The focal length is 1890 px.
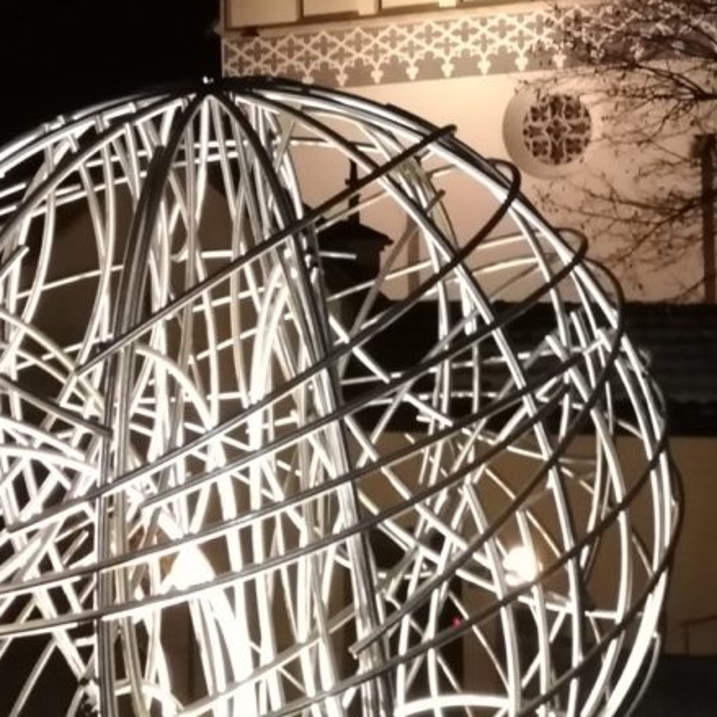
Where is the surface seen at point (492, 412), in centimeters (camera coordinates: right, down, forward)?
(31, 12, 440)

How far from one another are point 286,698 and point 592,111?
943 centimetres

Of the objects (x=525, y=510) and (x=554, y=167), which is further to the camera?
(x=554, y=167)

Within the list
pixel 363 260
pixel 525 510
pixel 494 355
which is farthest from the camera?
pixel 363 260

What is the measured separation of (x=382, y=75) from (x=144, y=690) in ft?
40.5

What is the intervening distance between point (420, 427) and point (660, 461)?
6.12 metres

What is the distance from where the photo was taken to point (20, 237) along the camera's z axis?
5.22 metres

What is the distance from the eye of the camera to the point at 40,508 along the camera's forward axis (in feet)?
16.0

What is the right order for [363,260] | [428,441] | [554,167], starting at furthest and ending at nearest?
1. [554,167]
2. [363,260]
3. [428,441]

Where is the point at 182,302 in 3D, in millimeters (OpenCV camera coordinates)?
(-401, -127, 4327)

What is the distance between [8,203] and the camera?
7955 mm

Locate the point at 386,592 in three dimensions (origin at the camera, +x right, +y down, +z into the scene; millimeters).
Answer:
(83, 686, 5614)

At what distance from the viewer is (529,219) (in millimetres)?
5223

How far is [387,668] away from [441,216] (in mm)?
2249

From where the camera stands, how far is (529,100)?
52.5ft

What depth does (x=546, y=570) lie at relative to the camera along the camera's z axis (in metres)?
4.44

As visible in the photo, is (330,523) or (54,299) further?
(54,299)

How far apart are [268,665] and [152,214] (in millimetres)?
1134

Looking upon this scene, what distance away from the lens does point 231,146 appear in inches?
217

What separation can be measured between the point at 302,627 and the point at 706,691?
4.34 metres

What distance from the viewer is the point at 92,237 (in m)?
10.4

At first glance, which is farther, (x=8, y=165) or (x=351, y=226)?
(x=351, y=226)

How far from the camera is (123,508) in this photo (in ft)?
15.2
